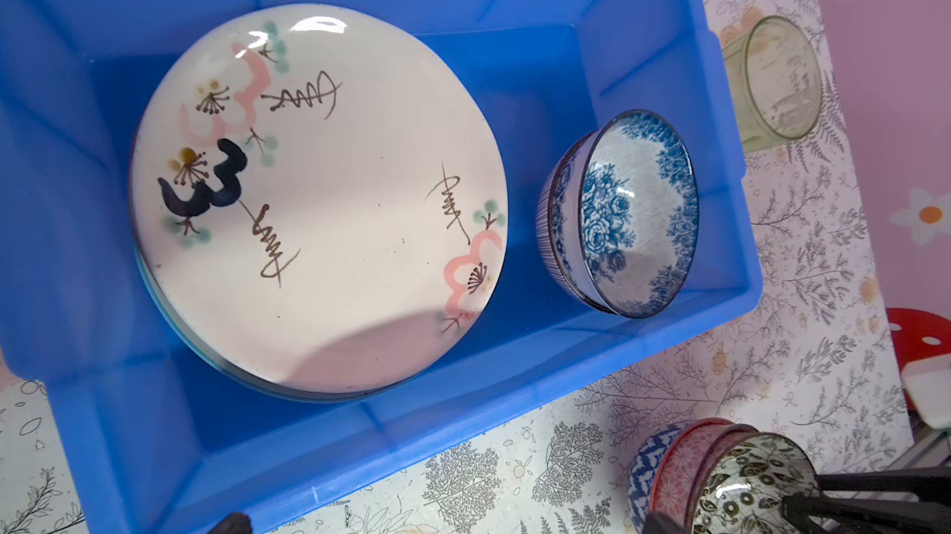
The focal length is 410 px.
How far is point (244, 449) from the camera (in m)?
0.235
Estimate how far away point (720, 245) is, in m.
0.275
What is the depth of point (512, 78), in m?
0.317
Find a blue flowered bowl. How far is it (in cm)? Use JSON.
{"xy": [617, 213], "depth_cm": 30.4}
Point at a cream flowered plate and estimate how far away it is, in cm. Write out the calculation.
Location: (321, 193)
Opposite edges: (137, 240), (500, 161)
Size in the image = √((500 − 137)² + (240 − 161)²) = 371 px
True size ≈ 19.9 cm
Distance from the camera = focal length × true size ÷ size in the image = 410 × 19.9 ÷ 371 = 22.0 cm
